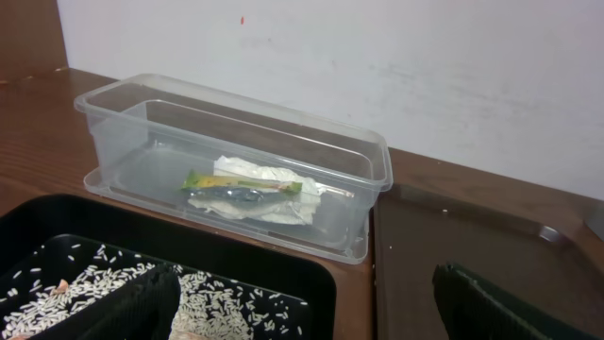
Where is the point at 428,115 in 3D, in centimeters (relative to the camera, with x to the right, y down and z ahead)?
(23.8, -10.5, 58.8)

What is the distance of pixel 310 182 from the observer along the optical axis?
0.299 metres

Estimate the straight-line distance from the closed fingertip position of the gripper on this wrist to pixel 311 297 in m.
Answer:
0.197

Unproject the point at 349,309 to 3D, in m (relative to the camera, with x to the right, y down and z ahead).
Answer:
(0.041, 0.128, 0.282)

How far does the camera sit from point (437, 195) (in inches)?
18.91

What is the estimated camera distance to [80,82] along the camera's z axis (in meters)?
0.585

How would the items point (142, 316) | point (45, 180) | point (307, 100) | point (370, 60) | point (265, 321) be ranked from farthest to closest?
point (307, 100), point (370, 60), point (45, 180), point (265, 321), point (142, 316)

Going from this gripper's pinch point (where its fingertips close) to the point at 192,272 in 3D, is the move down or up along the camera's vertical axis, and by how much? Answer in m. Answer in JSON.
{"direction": "down", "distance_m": 0.060}

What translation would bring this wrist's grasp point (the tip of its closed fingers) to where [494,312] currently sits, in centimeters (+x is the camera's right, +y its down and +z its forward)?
(4.3, -0.2, -2.8)

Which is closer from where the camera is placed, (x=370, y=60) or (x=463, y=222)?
(x=463, y=222)

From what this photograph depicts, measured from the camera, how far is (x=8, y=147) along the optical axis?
14.86 inches

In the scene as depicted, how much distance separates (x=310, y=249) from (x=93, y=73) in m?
0.614

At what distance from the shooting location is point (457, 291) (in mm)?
83

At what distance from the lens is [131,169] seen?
0.331 meters

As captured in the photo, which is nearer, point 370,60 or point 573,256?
point 573,256

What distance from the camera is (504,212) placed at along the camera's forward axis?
47.6 centimetres

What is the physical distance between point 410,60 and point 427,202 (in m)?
0.257

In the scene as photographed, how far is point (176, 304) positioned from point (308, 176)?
8.15 inches

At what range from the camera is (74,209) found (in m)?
0.278

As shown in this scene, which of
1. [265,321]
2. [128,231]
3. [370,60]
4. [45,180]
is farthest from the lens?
[370,60]

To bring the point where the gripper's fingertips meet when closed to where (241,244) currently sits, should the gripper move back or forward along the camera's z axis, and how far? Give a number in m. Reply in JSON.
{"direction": "forward", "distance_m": 0.177}

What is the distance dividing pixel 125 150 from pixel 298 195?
0.185 metres

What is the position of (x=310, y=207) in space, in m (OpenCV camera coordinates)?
(0.006, 0.038, 0.317)

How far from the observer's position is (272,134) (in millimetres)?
412

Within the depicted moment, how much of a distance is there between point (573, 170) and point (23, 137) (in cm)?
93.3

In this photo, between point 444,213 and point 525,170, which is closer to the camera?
point 444,213

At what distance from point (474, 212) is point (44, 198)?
20.76 inches
